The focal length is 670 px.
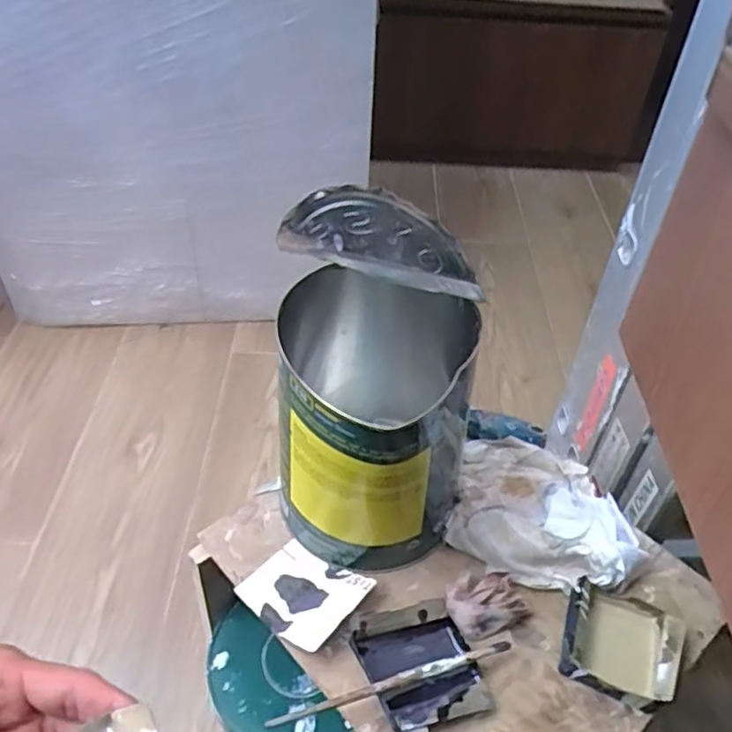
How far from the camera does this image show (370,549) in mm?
560

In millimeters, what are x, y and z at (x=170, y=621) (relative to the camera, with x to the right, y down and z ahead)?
(-242, 316, 826)

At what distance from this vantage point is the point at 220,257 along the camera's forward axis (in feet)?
3.700

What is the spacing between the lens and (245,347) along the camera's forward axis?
1.166m

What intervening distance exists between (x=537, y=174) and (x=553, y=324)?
50.8 centimetres

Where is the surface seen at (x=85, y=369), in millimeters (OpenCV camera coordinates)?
(-457, 6, 1085)

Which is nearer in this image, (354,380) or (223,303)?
(354,380)

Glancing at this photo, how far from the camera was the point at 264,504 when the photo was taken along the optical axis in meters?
0.606

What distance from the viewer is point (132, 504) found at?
0.960m

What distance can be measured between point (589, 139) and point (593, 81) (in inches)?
6.62

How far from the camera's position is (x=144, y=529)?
0.917m

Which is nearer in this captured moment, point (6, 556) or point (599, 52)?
point (6, 556)

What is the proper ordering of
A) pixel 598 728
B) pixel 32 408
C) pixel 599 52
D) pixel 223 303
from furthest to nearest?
pixel 599 52 > pixel 223 303 > pixel 32 408 > pixel 598 728

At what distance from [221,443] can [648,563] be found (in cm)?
65.6

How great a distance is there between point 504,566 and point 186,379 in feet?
2.285

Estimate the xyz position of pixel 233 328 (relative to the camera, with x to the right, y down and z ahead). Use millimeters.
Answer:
(-237, -67, 1189)

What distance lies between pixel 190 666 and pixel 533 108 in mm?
1280

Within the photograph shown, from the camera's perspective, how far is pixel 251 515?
1.972 ft

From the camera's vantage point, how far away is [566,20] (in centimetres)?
128.2

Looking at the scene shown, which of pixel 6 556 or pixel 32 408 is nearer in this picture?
pixel 6 556

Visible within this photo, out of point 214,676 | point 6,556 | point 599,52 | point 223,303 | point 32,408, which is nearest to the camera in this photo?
point 214,676

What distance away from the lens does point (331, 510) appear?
56.2 cm

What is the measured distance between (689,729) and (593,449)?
14.84 inches
